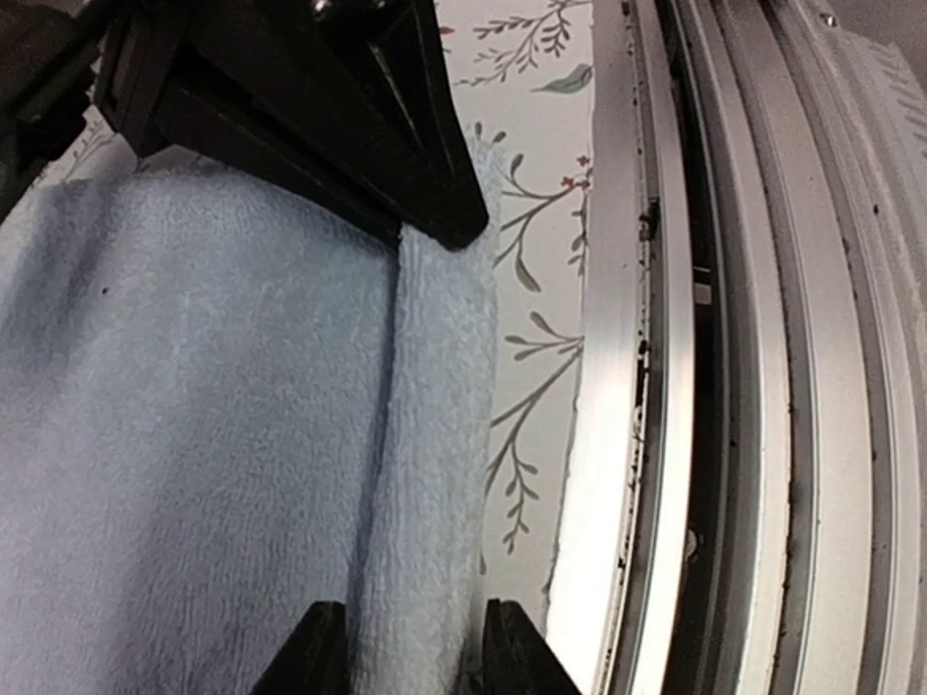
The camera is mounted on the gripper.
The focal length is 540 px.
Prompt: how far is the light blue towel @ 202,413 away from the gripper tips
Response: My estimate: 7.1 centimetres.

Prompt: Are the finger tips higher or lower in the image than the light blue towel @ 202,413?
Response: In the image, the finger tips appear lower than the light blue towel @ 202,413.

